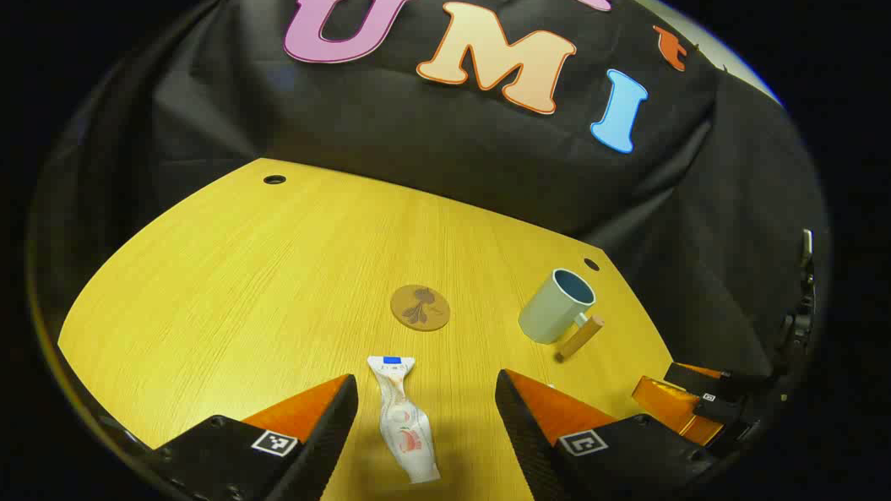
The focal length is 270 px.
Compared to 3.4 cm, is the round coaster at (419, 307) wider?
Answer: Yep.
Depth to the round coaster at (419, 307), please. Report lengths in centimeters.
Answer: 33.9
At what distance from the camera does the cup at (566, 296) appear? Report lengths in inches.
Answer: 11.4
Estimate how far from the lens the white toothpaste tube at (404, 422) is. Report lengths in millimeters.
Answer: 198
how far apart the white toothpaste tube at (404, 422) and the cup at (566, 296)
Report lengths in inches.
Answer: 9.2
